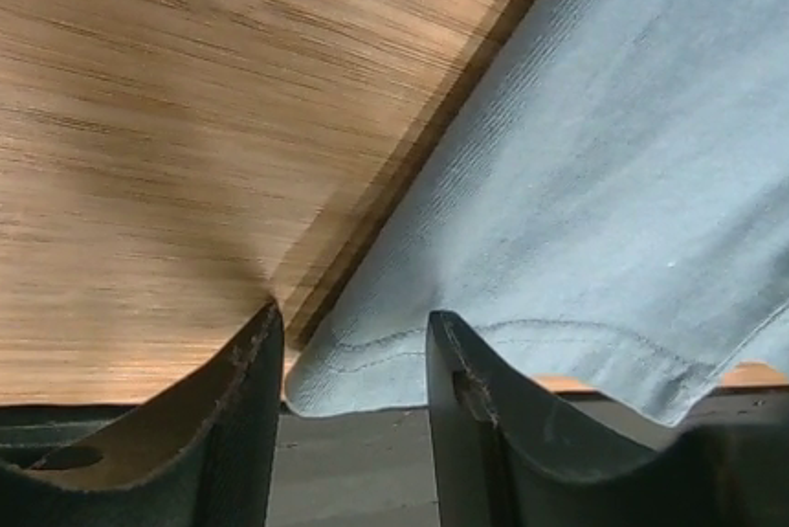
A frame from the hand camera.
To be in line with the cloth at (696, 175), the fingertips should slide 7.4 centimetres to the right.
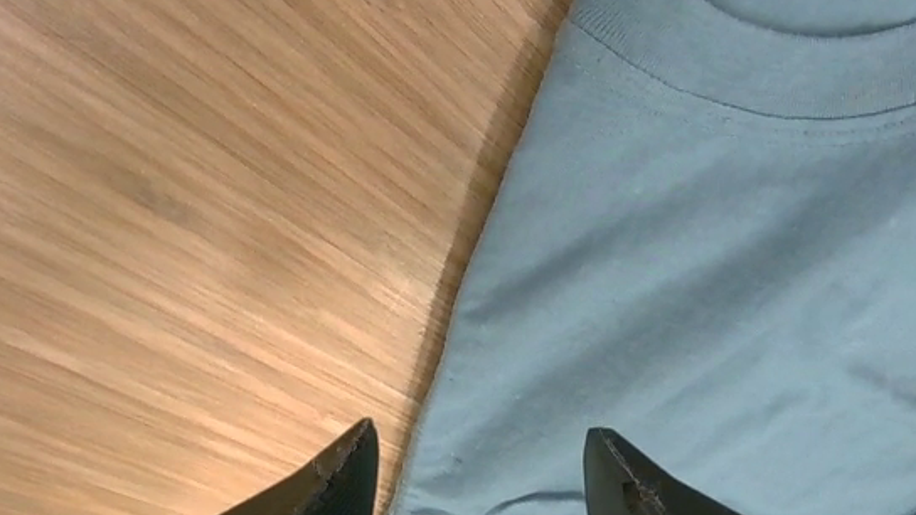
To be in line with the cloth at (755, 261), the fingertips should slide 8.8 centimetres to the right.
